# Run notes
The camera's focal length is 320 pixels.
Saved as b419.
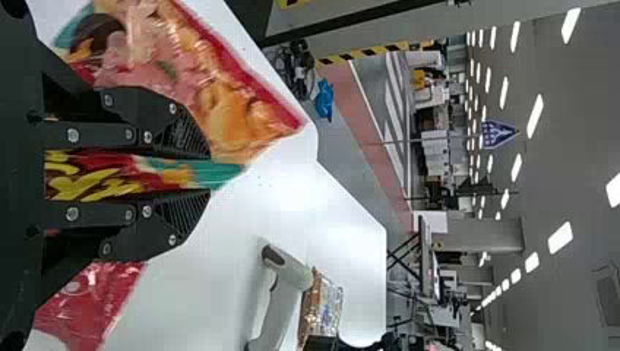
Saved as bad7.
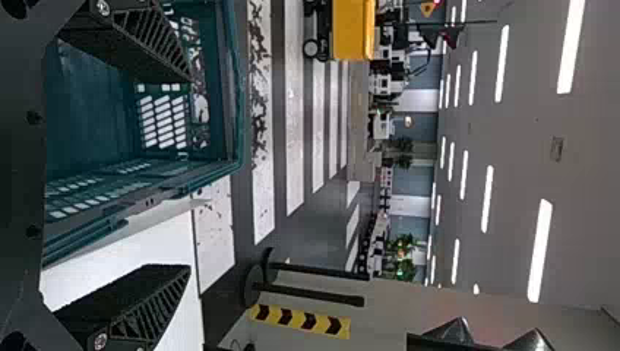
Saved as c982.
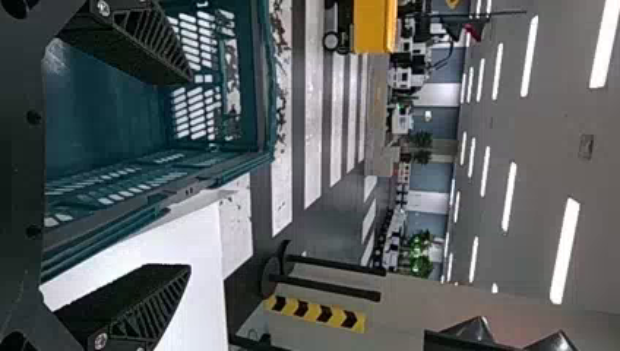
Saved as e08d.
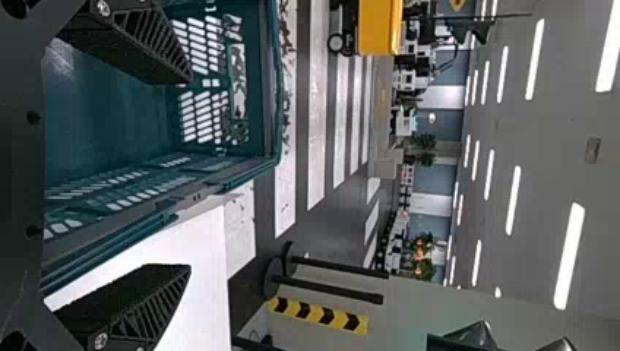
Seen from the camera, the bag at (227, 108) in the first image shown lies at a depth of 0.28 m.
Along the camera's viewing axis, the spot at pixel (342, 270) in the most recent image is 2.70 m out.
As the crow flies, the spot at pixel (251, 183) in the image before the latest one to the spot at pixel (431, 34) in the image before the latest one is 9.15 m.
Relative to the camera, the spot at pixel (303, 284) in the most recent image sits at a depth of 2.39 m.
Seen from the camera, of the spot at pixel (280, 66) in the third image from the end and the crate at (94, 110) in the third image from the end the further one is the spot at pixel (280, 66) in the third image from the end.
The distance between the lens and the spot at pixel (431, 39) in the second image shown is 5.64 m.
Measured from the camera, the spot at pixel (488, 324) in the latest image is 2.30 m away.
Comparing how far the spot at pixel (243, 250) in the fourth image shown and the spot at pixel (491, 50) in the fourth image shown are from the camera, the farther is the spot at pixel (491, 50) in the fourth image shown.
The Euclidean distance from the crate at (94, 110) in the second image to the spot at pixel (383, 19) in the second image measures 8.39 m.
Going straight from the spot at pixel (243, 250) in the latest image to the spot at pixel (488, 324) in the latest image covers 1.86 m.
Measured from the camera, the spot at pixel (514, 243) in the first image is 6.92 m away.
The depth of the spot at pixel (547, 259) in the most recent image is 3.94 m.
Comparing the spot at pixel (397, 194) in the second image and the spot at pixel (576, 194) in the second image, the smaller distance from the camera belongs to the spot at pixel (576, 194) in the second image.
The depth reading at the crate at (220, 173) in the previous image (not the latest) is 0.30 m.
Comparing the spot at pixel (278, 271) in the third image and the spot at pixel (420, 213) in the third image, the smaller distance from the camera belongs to the spot at pixel (278, 271) in the third image.
